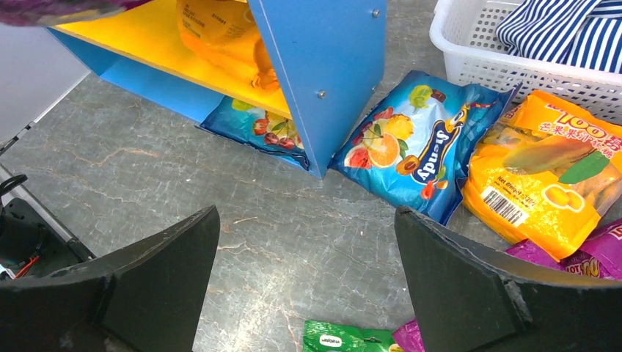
Which sideways direction, left or right, would bring the gripper nearer to the glossy purple grape-printed pouch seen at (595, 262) as the camera sees it? Answer: Right.
To hold on to the glossy purple grape-printed pouch for as long as possible while panning, which way should the camera go, left or right? Answer: Right.
